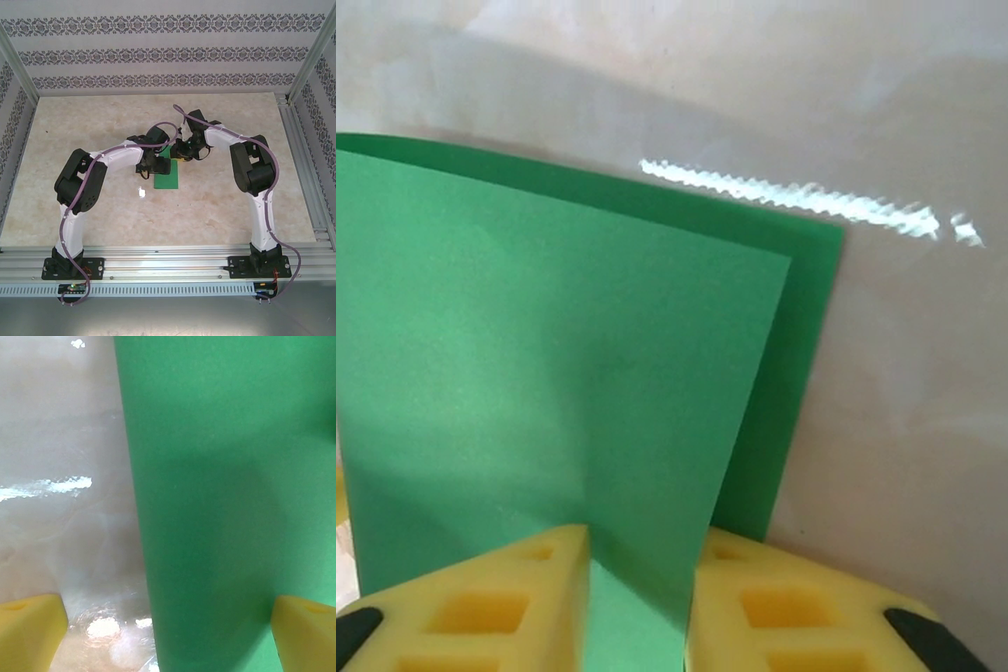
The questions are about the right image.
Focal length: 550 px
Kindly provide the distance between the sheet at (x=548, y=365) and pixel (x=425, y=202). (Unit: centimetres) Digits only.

3.0

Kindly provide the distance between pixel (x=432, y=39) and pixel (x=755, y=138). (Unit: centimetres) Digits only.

6.5

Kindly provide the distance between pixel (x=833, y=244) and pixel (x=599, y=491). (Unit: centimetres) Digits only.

5.0

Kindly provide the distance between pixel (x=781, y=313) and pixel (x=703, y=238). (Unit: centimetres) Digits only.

1.6

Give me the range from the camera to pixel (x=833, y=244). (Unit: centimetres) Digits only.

6.9

